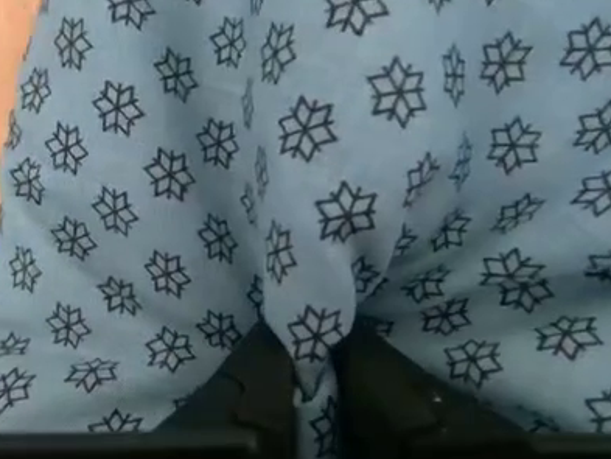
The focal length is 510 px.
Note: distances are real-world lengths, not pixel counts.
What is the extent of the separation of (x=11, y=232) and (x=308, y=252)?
0.261 feet

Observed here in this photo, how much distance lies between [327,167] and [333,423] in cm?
4.3

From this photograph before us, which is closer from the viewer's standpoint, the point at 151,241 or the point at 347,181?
the point at 347,181

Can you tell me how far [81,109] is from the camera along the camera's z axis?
0.374 ft

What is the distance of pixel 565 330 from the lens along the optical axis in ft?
0.316

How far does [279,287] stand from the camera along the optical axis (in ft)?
0.290

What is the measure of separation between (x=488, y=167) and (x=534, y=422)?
0.157ft

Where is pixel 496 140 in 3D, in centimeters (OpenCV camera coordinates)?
(3.7, -1.7, 10.3)

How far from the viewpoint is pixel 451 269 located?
0.104 meters

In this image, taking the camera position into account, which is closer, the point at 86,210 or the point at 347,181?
the point at 347,181

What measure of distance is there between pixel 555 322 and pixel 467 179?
3.1 centimetres

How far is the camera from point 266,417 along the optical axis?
0.060 m

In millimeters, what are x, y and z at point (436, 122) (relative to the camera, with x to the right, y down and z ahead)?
(22, -18, 90)

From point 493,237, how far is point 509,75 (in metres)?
0.032

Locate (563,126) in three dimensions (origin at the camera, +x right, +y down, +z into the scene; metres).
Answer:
(0.049, -0.020, 0.103)

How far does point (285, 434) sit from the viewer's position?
62 millimetres

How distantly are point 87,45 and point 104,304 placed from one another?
60 mm

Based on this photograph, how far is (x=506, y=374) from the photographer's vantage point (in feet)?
0.310

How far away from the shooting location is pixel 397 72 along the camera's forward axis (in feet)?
0.289

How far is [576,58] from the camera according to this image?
0.339 feet

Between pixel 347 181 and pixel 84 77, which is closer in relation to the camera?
pixel 347 181
